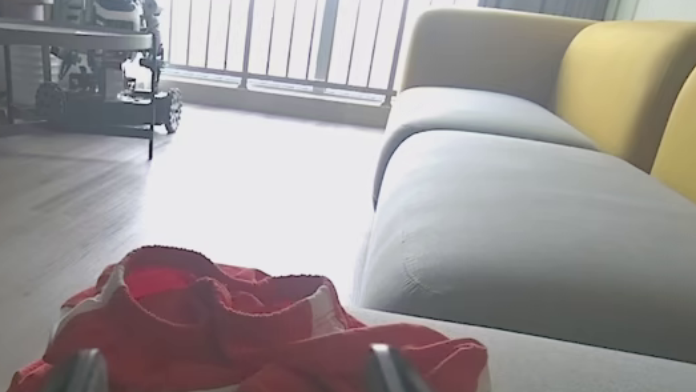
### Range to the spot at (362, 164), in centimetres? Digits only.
277.1

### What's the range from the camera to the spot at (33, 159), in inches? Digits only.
87.6

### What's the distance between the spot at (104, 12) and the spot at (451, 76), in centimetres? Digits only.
145.7

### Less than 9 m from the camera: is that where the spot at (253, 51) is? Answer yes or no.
yes

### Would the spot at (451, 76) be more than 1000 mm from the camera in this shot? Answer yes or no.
yes

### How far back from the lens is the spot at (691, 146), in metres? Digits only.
1.474

